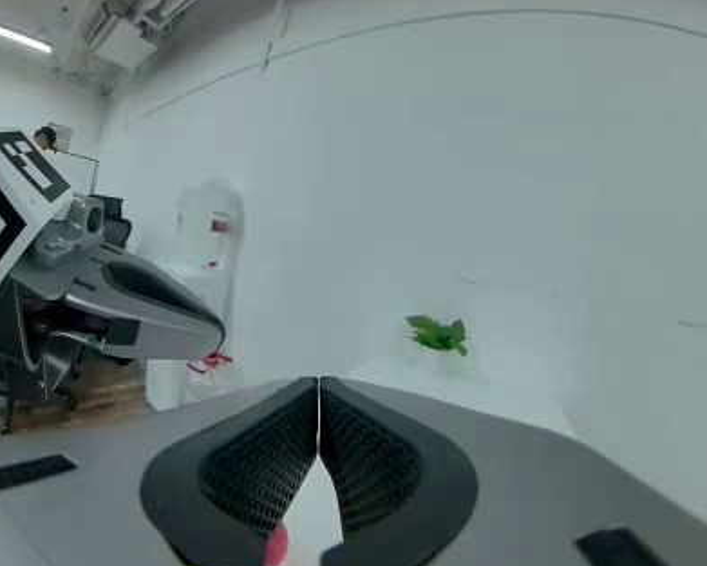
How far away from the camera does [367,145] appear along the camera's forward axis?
0.972m

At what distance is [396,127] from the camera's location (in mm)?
918

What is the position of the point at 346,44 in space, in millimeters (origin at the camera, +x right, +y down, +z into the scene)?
(-15, -1102, 984)

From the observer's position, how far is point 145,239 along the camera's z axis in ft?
5.800

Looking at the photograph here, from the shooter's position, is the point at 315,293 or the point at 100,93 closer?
the point at 315,293

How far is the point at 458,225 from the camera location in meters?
0.856

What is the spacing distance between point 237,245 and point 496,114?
1.254 m

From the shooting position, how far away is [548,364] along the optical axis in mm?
751

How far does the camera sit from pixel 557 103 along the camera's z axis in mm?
675

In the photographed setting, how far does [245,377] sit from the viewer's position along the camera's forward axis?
4.237 ft

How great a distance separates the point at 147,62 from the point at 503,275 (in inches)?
156.95

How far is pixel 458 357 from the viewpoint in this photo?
2.861 ft

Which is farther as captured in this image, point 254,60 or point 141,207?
point 141,207

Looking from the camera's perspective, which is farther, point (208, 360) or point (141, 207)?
point (141, 207)

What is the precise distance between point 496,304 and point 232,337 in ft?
3.896

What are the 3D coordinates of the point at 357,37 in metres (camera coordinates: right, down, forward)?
(0.038, -1.122, 0.959)

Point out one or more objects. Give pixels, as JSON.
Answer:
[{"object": "apple", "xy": [277, 548]}]

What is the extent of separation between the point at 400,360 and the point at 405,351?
38 millimetres
